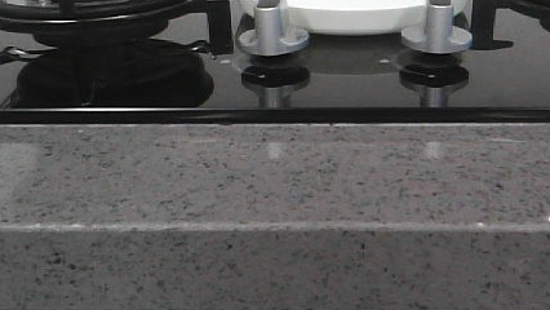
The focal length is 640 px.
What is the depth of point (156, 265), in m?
0.24
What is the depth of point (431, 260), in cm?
23.7
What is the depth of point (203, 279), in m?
0.24
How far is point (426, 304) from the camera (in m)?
0.24
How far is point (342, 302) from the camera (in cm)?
24.5
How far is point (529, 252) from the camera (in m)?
0.24
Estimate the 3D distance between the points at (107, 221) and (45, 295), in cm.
4.2
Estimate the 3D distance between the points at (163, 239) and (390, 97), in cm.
64.4
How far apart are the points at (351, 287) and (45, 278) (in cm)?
11.7
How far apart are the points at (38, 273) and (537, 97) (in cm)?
72.1
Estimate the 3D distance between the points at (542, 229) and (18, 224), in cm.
19.4
